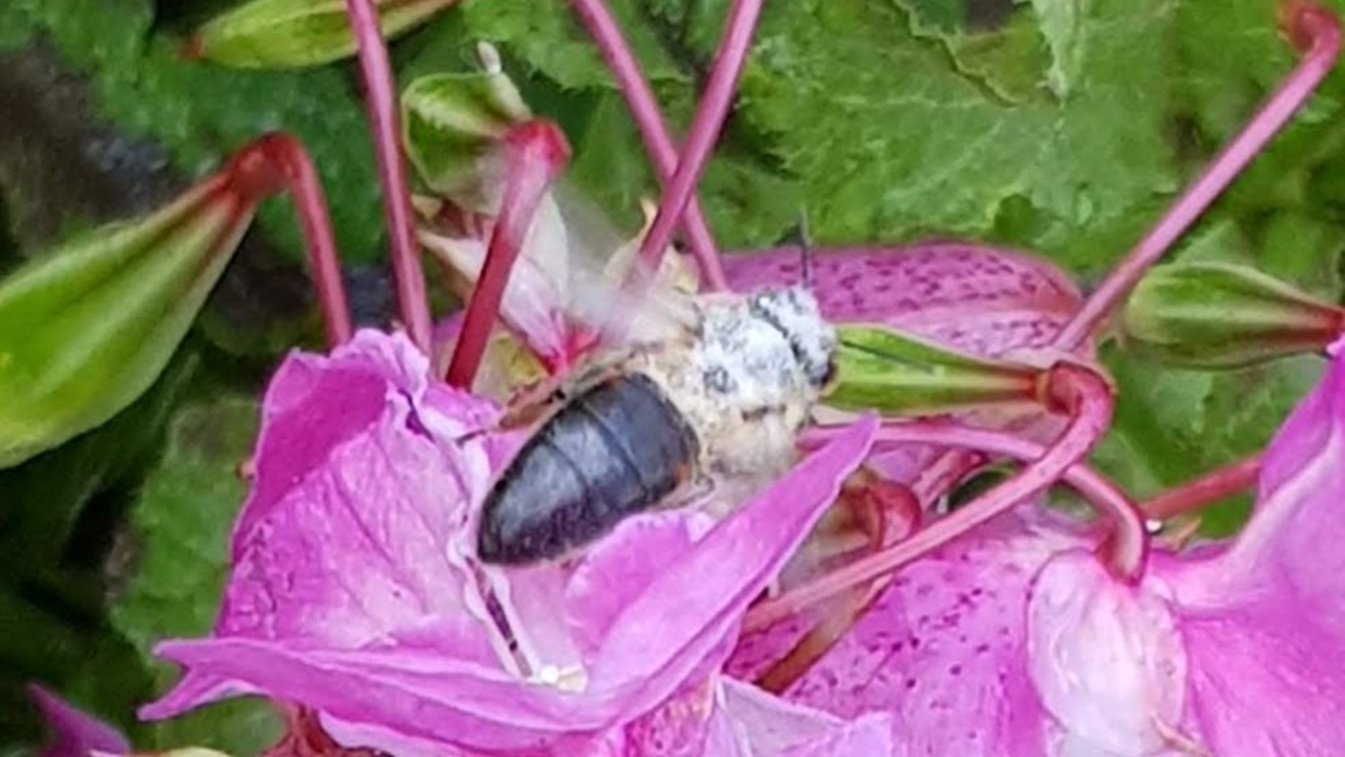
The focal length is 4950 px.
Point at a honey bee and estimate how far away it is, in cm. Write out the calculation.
Position in the image: (666, 424)
Opposite edges: (477, 547), (827, 323)
Apparent size = sqrt((827 - 477)**2 + (547 - 323)**2) = 416 px
True size ~ 1.4 cm
Depth = focal length * true size / apparent size = 4950 * 1.4 / 416 = 16.7 cm
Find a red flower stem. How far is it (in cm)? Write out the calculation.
Position in the image: (998, 498)
Opposite edges: (744, 623), (1110, 418)
Apparent size = sqrt((1110 - 744)**2 + (623 - 418)**2) = 420 px
True size ~ 1.4 cm
Depth = focal length * true size / apparent size = 4950 * 1.4 / 420 = 16.5 cm
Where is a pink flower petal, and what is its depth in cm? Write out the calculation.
Position in the image: (416, 603)
Opposite edges: (159, 652), (777, 570)
Apparent size = sqrt((777 - 159)**2 + (652 - 570)**2) = 623 px
True size ~ 2.0 cm
Depth = focal length * true size / apparent size = 4950 * 2.0 / 623 = 15.9 cm
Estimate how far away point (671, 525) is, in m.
0.162
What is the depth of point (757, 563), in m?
0.157
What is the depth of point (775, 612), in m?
0.164
